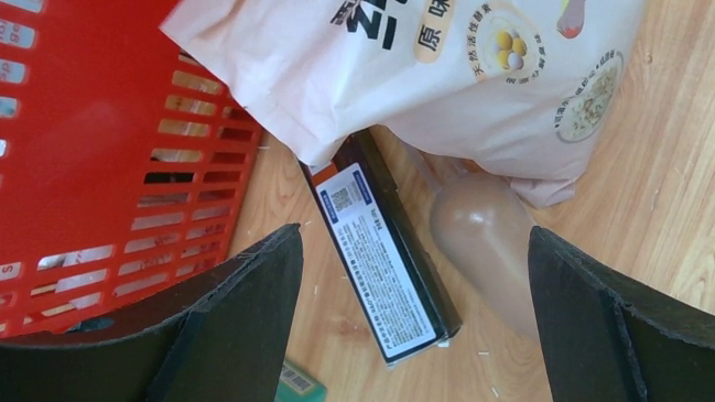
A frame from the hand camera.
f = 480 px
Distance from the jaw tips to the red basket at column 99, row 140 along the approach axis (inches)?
3.6 in

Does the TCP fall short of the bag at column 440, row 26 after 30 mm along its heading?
Yes

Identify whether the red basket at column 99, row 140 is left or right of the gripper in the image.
Left

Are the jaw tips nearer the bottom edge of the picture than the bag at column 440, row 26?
Yes

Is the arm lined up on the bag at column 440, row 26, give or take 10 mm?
No

